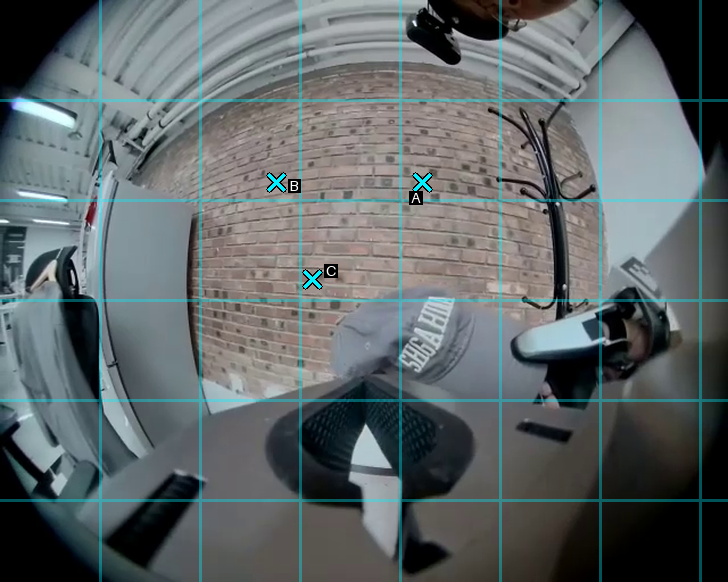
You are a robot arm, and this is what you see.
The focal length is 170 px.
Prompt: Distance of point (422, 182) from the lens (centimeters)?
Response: 66.4 cm

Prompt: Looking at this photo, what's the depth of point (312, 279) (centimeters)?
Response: 74.9 cm

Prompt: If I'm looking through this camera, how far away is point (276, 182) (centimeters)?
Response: 74.2 cm

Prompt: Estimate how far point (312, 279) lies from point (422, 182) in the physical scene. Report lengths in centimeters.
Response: 65.5 cm

